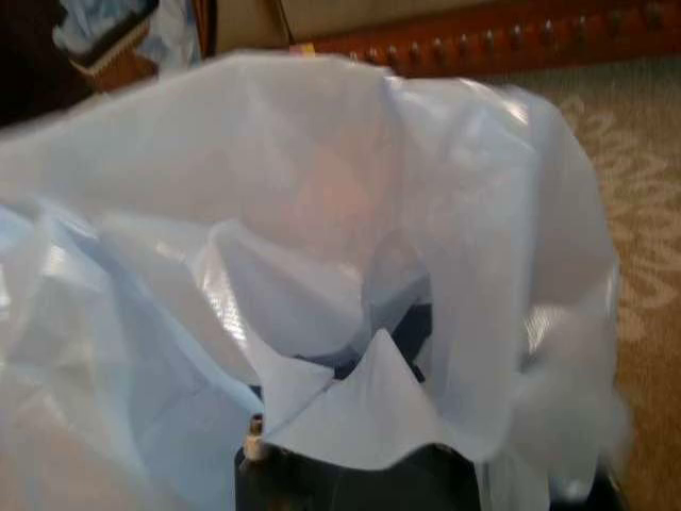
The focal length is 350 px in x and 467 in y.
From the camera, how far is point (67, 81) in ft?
5.073

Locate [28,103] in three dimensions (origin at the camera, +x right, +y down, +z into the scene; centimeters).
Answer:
(-138.4, -51.6, 150.8)

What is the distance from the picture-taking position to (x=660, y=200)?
45.8cm

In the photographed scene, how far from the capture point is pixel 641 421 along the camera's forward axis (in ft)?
1.174

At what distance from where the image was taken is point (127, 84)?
44.37 inches

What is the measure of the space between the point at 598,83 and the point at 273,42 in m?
0.598

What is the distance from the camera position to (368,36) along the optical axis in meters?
0.613

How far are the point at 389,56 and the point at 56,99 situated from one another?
168.7 centimetres

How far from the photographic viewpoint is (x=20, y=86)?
1.479 metres

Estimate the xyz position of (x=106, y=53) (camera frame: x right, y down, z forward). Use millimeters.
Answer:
(-745, -489, 1079)

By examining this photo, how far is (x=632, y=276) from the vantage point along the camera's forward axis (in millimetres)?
426

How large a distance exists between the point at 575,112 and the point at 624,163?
113 millimetres

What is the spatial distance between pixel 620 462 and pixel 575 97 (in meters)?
0.455

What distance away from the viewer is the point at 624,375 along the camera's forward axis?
38.1 centimetres

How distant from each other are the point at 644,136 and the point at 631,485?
38.6 cm

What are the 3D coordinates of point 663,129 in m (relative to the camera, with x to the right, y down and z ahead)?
(0.468, -0.145, 0.504)

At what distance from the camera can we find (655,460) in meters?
0.340
